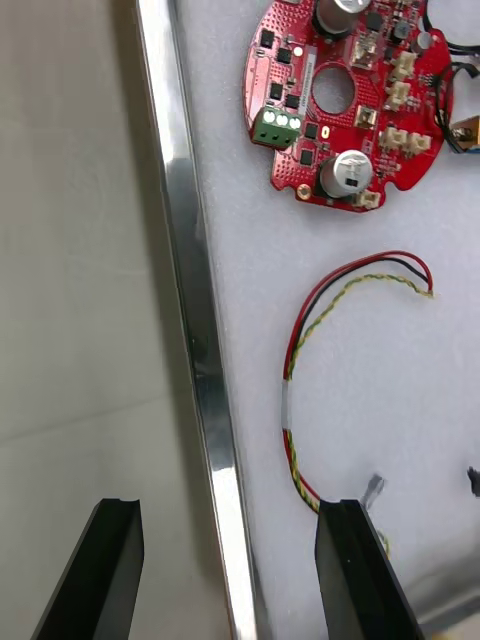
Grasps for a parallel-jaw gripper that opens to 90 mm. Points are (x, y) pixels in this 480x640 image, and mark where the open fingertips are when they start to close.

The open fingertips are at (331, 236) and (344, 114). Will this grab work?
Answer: Yes

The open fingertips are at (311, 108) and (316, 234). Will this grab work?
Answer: No

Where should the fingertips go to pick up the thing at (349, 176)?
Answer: [[327, 128], [350, 220]]

